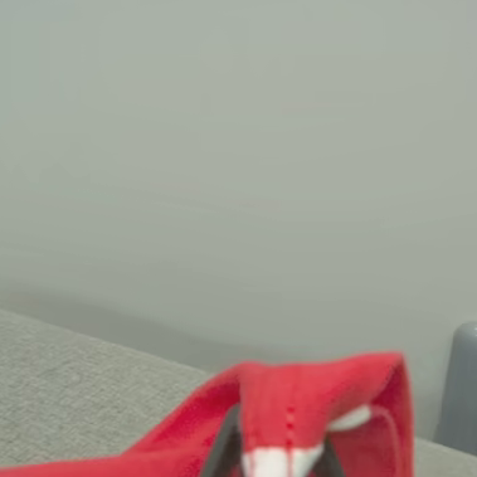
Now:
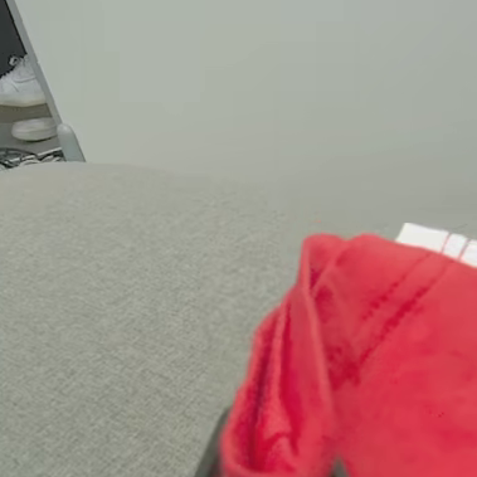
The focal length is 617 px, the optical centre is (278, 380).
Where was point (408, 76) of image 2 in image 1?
[124, 139]
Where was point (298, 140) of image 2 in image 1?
[27, 194]
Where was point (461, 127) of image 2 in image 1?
[185, 200]
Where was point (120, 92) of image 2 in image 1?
out of view
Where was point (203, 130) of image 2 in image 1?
out of view
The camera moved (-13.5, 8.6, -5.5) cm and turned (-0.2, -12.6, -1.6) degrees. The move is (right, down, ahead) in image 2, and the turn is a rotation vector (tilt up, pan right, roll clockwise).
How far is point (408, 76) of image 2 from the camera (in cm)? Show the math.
In image 1: (124, 139)
Lens distortion: small
Without the rotation = (124, 139) rotated by (0.2, 12.6, 1.6) degrees = (269, 141)
Parallax in x = 269 − 408 = -139 px
Pixels from centre = 269 − 278 = -9 px
Depth = (focal length × move right − pixels from centre × move ahead) / parallax = (617 × (-13.5) − (-9) × (-5.5)) / (-139) = (-8329.5 − 49.5) / (-139) = -8379 / (-139) = 60.3 cm
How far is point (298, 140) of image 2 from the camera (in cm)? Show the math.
In image 1: (27, 194)
Lens distortion: small
Without the rotation = (27, 194) rotated by (0.2, 12.6, 1.6) degrees = (179, 198)
Parallax in x = 179 − 298 = -119 px
Pixels from centre = 179 − 278 = -99 px
Depth = (focal length × move right − pixels from centre × move ahead) / parallax = (617 × (-13.5) − (-99) × (-5.5)) / (-119) = (-8329.5 − 544.5) / (-119) = -8874 / (-119) = 74.6 cm
